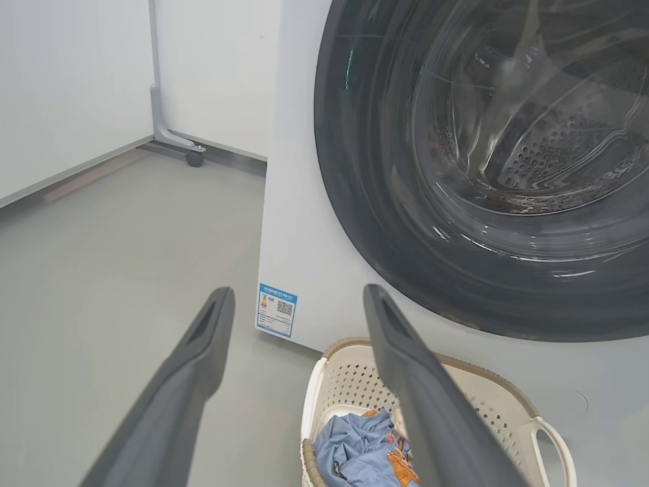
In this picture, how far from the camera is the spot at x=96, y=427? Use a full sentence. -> The range from the camera to the spot at x=96, y=427 is 15.4 inches.
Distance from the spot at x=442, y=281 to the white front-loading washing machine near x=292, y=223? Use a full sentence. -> The direct distance between the white front-loading washing machine near x=292, y=223 and the spot at x=442, y=281 works out to 7.1 inches.
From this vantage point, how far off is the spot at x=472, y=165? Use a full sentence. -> From the viewpoint of this photo, the spot at x=472, y=165 is 13.6 inches away.
